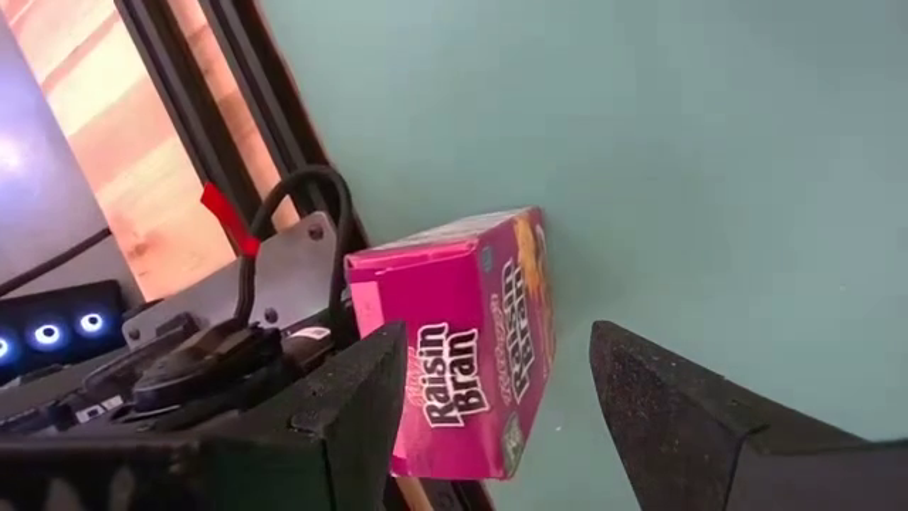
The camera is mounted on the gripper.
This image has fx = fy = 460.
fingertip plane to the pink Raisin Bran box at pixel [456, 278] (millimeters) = 15
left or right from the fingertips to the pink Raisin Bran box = left
